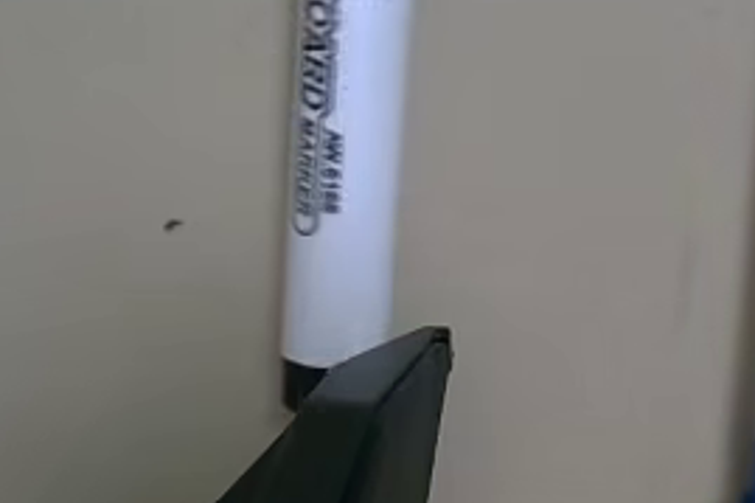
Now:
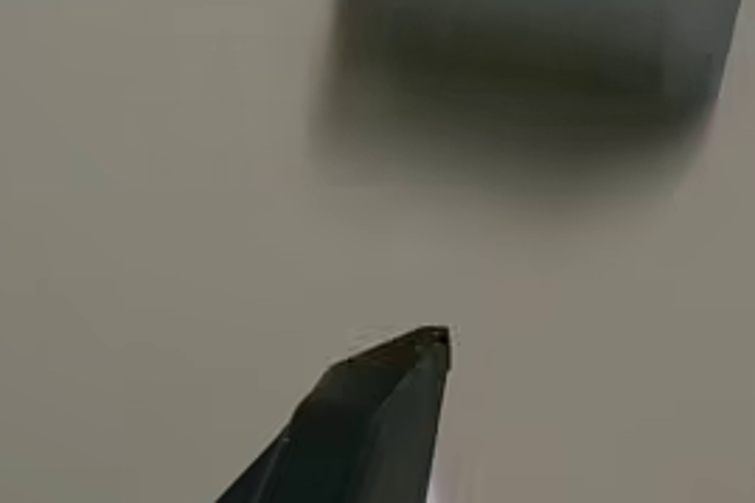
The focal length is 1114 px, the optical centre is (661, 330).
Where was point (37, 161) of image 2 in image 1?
out of view
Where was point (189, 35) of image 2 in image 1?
out of view
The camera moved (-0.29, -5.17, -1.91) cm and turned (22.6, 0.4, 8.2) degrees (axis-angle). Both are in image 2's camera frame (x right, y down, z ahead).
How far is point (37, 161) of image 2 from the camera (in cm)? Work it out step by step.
In image 1: out of view, so can't triangulate
Depth ≈ 17.7 cm
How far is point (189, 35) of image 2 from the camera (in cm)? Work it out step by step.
In image 1: out of view, so can't triangulate
Depth ≈ 17.7 cm
